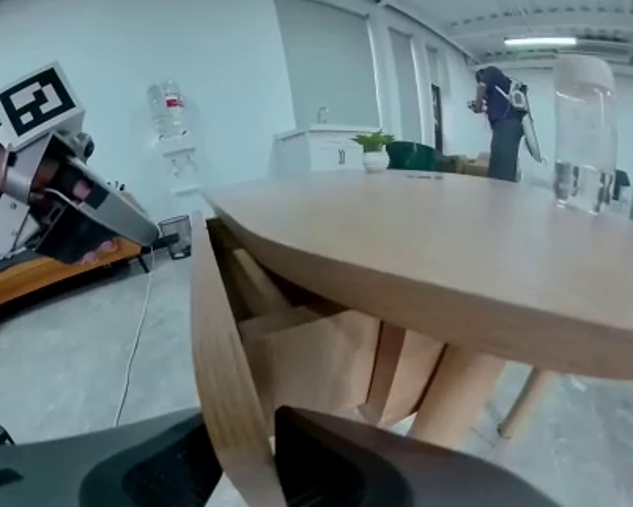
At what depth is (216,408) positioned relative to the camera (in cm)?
6.3

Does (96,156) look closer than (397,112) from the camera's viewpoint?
Yes

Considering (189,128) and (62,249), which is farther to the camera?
(189,128)

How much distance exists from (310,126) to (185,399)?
1.968 metres

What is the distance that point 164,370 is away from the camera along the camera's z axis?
0.522 meters

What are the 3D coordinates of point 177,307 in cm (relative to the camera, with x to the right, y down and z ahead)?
(-57.2, 21.7, 84.6)

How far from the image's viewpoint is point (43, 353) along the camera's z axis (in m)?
0.490

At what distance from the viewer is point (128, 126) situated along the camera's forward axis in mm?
1372

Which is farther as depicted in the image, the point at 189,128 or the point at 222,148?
the point at 222,148

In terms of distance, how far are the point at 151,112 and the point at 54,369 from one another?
1.875 meters

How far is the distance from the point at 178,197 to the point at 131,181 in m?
0.464

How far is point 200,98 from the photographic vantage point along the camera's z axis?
1671 mm

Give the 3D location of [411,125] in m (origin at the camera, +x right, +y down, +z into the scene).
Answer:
(1.517, -1.979, 3.559)

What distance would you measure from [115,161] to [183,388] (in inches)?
71.78

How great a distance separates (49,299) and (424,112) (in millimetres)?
5099

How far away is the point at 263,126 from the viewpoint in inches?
81.55

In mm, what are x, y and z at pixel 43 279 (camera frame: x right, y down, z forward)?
(-1485, 80, 765)

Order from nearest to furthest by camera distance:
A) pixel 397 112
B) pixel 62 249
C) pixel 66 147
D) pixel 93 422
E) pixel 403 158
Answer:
pixel 66 147 < pixel 62 249 < pixel 93 422 < pixel 403 158 < pixel 397 112

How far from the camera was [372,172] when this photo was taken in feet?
1.785

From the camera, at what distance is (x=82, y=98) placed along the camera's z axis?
3.585 feet

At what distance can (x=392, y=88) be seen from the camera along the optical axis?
9.744 ft

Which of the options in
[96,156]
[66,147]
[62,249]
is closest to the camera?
[66,147]

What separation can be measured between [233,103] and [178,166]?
2.715 feet
